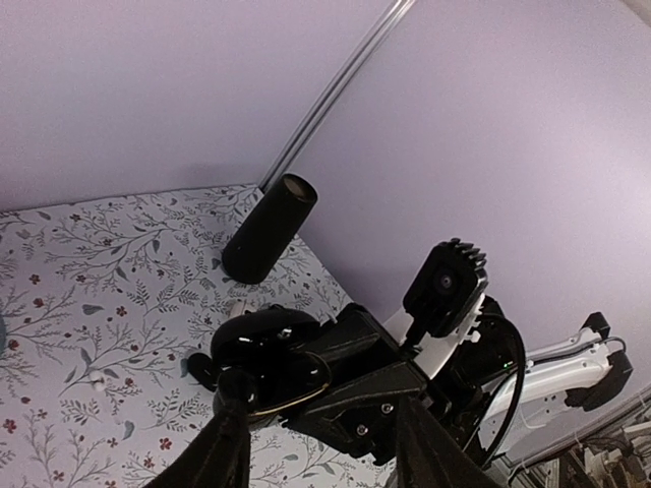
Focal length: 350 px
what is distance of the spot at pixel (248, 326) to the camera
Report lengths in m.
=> 0.132 metres
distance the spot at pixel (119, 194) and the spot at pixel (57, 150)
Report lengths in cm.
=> 17.8 centimetres
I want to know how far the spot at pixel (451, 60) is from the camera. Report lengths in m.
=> 0.645 metres
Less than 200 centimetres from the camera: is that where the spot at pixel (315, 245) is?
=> yes
